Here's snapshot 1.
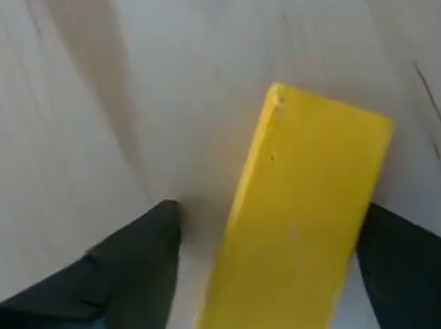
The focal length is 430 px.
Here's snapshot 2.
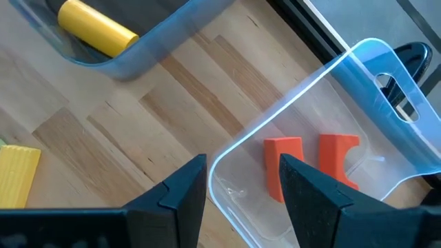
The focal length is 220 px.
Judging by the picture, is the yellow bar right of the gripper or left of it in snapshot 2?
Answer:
left
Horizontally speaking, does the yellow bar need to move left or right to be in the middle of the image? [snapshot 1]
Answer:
left
